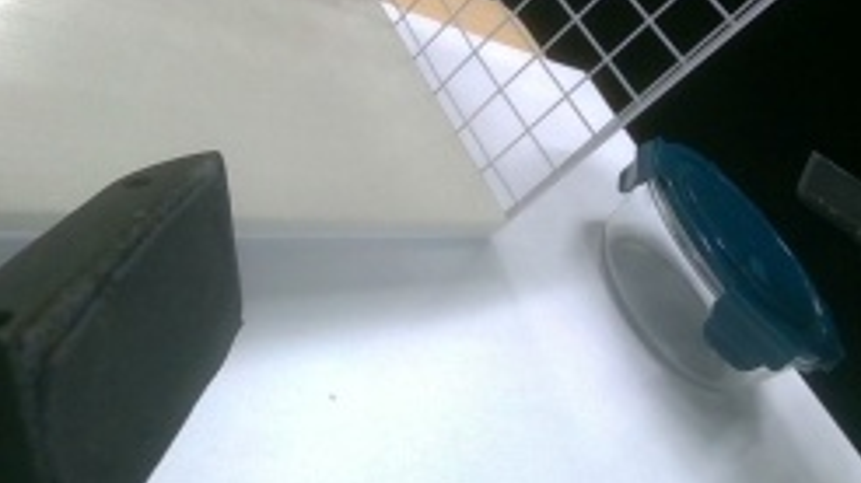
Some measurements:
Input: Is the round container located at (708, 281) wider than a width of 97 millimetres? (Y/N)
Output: Y.
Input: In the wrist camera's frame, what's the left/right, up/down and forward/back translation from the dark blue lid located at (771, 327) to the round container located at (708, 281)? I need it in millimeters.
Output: Left: 31 millimetres / up: 23 millimetres / forward: 3 millimetres.
